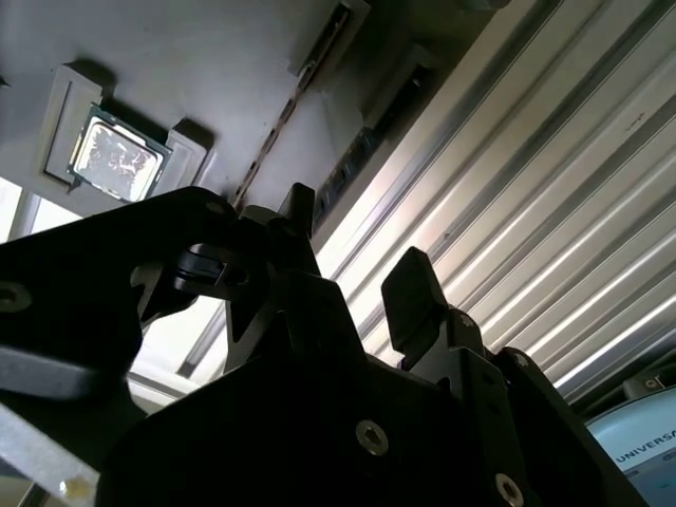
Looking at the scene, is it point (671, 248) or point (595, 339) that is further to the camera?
point (595, 339)

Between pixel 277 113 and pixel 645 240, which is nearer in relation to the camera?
pixel 277 113

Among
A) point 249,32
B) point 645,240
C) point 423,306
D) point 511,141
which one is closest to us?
point 423,306

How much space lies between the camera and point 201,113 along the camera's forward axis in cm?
18.5

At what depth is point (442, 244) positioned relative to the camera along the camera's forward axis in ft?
0.745

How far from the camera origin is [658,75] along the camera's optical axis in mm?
182

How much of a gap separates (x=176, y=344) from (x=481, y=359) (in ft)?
0.720

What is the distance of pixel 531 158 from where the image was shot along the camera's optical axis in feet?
0.663

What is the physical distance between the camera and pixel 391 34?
0.171 metres

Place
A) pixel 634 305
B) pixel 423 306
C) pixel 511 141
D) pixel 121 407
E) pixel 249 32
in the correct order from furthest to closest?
pixel 634 305 → pixel 511 141 → pixel 249 32 → pixel 423 306 → pixel 121 407

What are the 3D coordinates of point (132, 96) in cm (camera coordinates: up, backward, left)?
(6.8, -18.1, 8.9)

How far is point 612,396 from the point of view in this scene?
291 millimetres

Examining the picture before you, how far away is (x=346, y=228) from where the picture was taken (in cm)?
22.1

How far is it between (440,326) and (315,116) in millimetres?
113

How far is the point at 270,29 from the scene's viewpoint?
168 mm

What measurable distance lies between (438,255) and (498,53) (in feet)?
0.336

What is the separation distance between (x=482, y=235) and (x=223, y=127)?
0.142 m

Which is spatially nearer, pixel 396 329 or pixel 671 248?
pixel 396 329

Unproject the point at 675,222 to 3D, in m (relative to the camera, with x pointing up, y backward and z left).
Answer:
(0.016, -0.220, -0.180)

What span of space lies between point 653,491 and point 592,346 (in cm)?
12.8

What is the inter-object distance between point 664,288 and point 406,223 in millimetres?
161

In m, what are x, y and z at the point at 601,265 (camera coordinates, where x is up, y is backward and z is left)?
(-0.007, -0.234, -0.150)

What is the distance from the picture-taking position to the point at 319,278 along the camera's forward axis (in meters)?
0.098
